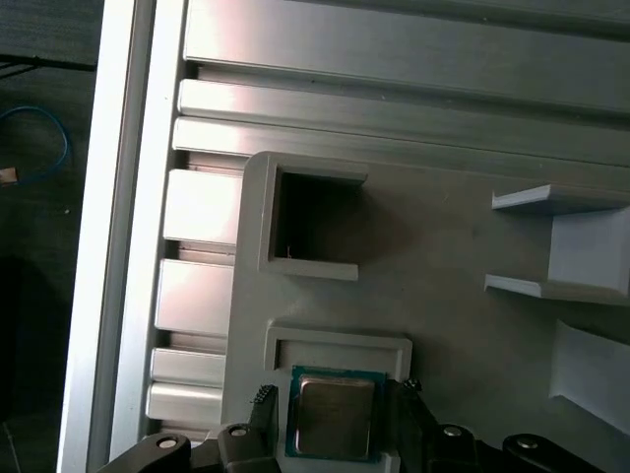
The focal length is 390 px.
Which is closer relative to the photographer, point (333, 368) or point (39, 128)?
point (333, 368)

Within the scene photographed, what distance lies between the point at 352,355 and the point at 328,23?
14.4cm

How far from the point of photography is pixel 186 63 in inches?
6.87

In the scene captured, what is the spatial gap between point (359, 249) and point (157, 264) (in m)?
0.090

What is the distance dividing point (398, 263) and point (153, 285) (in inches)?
4.27

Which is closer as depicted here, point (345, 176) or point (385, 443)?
point (345, 176)

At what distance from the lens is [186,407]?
6.84 inches

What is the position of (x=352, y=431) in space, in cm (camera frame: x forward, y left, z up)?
(15.4, -1.6, -7.5)

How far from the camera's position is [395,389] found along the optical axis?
151 millimetres

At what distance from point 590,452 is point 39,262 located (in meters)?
1.199

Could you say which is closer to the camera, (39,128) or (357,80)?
(357,80)

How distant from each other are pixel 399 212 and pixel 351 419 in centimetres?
8.7

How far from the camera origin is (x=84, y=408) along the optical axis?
0.173m

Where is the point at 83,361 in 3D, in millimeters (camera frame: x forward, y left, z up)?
(172, 103, -53)

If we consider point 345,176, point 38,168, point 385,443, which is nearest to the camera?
point 345,176

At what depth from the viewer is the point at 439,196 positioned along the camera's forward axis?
168mm

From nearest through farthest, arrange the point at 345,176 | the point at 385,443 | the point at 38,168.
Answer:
the point at 345,176, the point at 385,443, the point at 38,168

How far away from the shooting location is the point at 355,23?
0.173m

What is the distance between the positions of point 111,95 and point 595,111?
218 mm

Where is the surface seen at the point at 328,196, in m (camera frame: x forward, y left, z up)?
(0.166, -0.006, 0.019)

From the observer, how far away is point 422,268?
0.168 meters

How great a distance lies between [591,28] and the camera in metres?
0.176

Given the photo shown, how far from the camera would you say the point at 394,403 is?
148 millimetres
